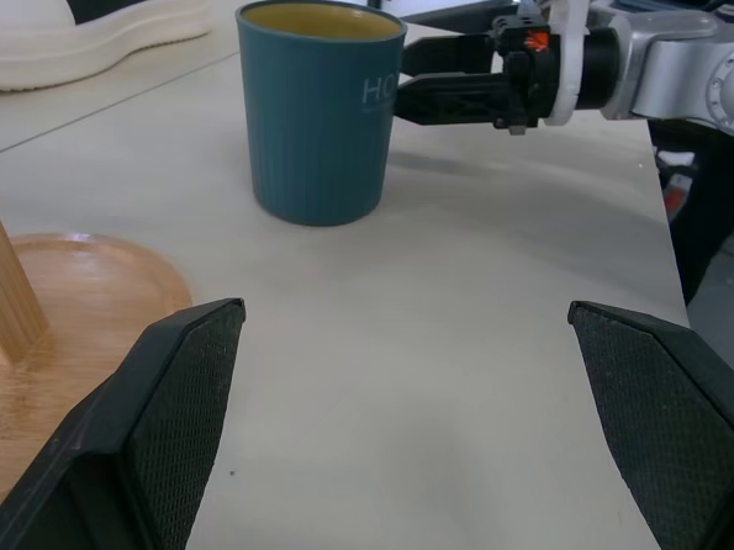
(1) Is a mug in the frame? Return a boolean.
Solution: true
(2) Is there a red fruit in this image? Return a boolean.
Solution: false
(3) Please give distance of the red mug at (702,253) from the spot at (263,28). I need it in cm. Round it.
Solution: I don't see the red mug anywhere in the frame.
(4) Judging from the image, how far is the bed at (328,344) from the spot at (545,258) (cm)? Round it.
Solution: I don't see a bed.
